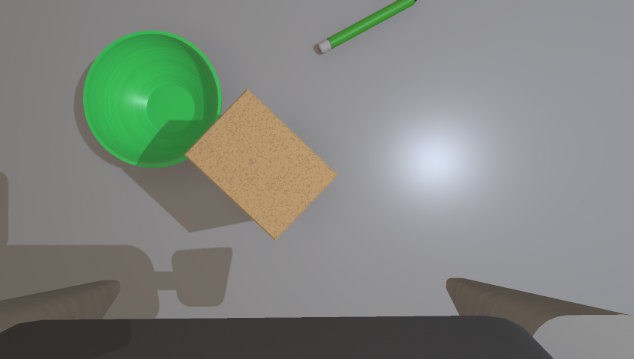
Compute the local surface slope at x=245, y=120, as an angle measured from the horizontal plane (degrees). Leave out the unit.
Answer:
0
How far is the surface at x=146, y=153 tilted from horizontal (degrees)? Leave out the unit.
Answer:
52
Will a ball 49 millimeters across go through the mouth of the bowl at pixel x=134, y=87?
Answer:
Yes.
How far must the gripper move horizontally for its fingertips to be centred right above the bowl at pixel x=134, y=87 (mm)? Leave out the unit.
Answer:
142
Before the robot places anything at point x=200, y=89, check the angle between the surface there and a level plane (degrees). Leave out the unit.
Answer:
39
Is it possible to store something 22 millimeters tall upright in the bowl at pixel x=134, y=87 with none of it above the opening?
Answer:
Yes.
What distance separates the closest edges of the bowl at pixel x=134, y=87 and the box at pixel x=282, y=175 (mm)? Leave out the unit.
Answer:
19
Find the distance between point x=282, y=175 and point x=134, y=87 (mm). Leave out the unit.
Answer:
184
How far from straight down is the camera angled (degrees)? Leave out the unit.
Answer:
2
